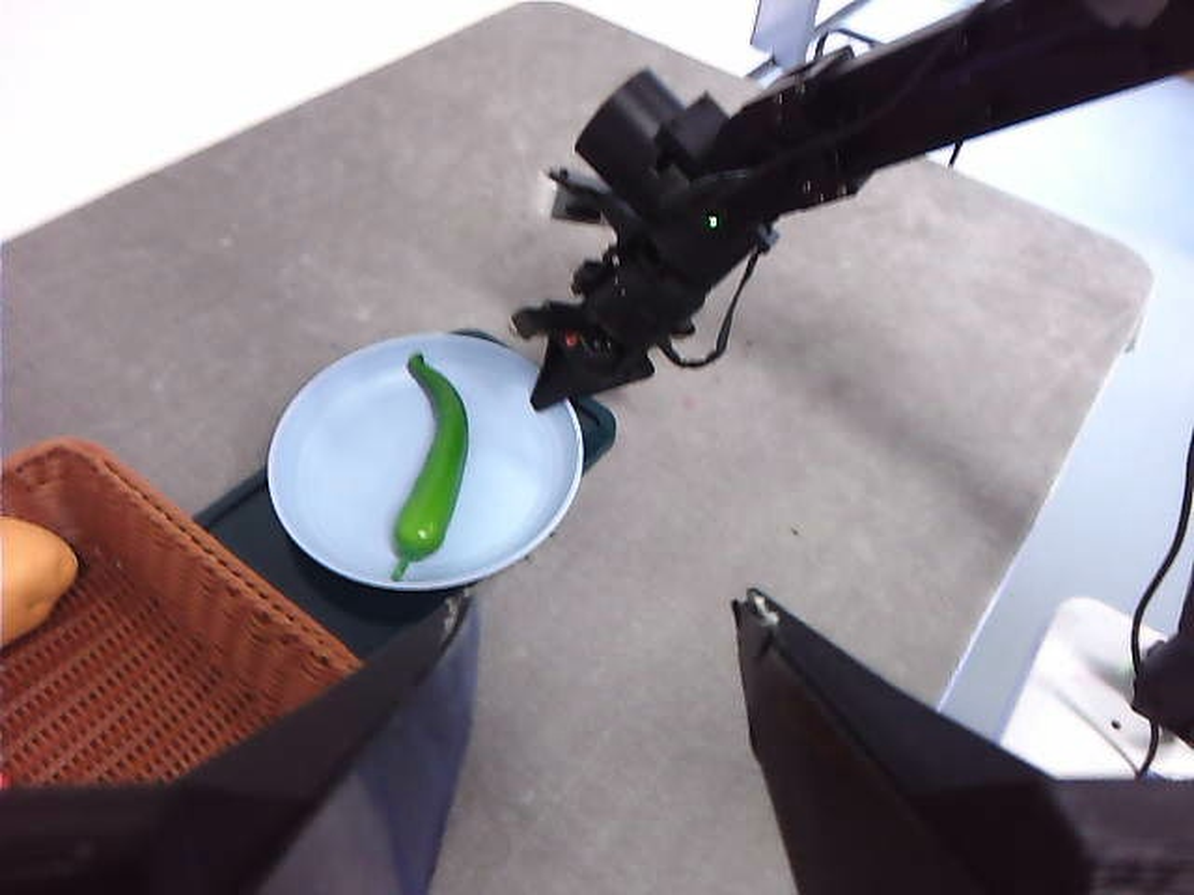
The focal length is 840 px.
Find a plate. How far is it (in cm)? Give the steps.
Pixel: (346, 459)
Edges: (271, 493), (580, 432)
Apparent size = √((580 - 271)² + (493 - 432)²) = 315 px
True size ≈ 20.6 cm
Depth = focal length × true size / apparent size = 840 × 20.6 / 315 = 54.9 cm
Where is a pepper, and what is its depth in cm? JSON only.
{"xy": [433, 474], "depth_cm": 56.1}
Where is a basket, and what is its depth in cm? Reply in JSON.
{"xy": [131, 634], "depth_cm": 48.0}
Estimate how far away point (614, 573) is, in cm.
54.8
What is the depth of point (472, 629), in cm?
12.6
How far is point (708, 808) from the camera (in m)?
0.458
